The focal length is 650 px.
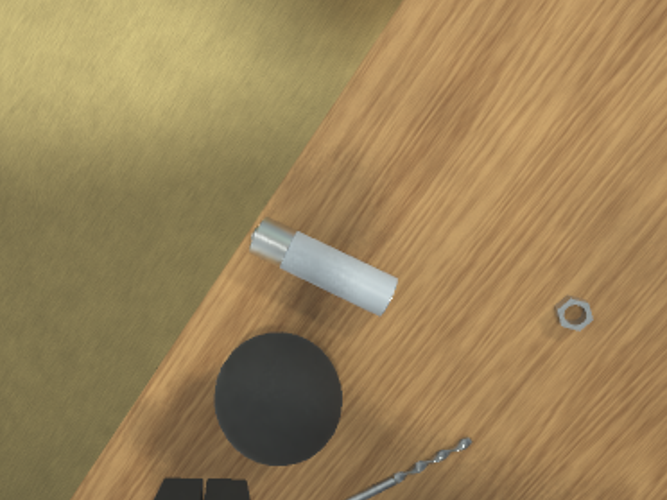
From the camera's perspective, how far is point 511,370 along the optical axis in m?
0.234

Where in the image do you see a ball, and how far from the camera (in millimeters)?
(278,398), 201 millimeters

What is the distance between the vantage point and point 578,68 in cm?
21.2

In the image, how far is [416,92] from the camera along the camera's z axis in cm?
21.8

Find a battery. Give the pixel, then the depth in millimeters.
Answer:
(323,266), 219 millimeters

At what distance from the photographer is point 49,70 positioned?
1101 mm

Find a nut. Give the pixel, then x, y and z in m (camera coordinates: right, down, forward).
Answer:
[574, 323], at (0.077, 0.023, 0.225)

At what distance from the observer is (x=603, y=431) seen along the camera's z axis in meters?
0.235

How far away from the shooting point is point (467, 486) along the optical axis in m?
0.244
